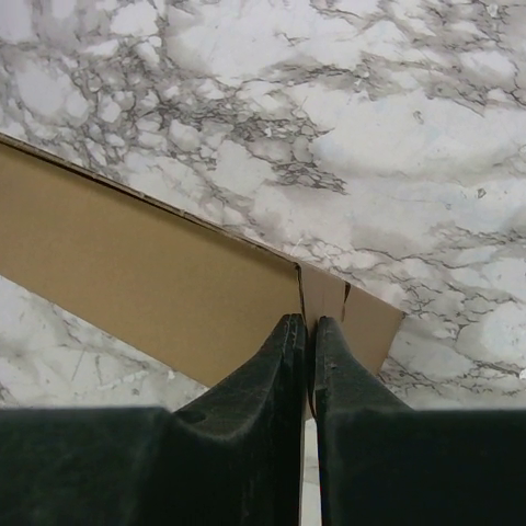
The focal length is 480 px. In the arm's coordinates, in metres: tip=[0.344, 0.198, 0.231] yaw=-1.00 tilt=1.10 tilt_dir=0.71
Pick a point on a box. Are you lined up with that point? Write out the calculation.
Box: pixel (182, 287)
Where the gripper would land, going straight down: (403, 349)
Error right in the image ≈ -0.064 m
Error up in the image ≈ 0.020 m
Image right, in the arm's axes = (cos(yaw), sin(yaw)) = (cos(-1.00), sin(-1.00)) = (0.540, -0.841)
Image up, in the arm's axes = (-sin(yaw), cos(yaw)) = (0.841, 0.540)
Move = error right × image right + error up × image up = -0.064 × (0.540, -0.841) + 0.020 × (0.841, 0.540) = (-0.018, 0.065) m
New position = tip + move = (0.344, 0.198) + (-0.018, 0.065) = (0.326, 0.263) m
Distance to move = √((-0.018)² + 0.065²) = 0.067 m
Lined up (within 0.02 m)? 0.067 ≥ 0.02, so no
